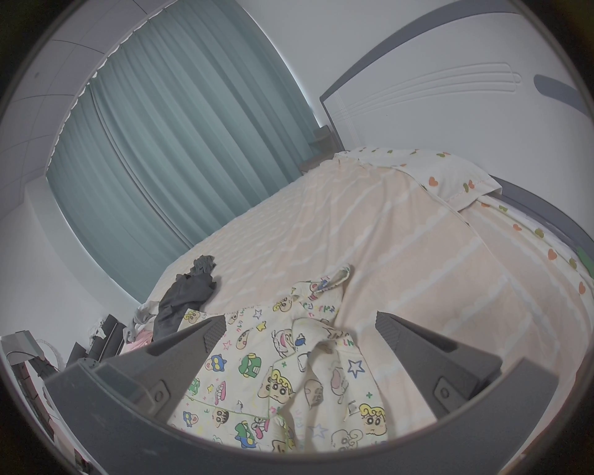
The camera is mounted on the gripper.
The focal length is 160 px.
Relative to the point at (301, 283), the point at (264, 233) is further back by 35.9 cm.
From where the picture was taken, the point at (176, 233) is about 141.9 cm away.
From where the picture was taken, the point at (268, 104) is about 111.6 cm away.
Between the point at (334, 218) and the point at (307, 99), the one that lies farther from the camera is the point at (307, 99).
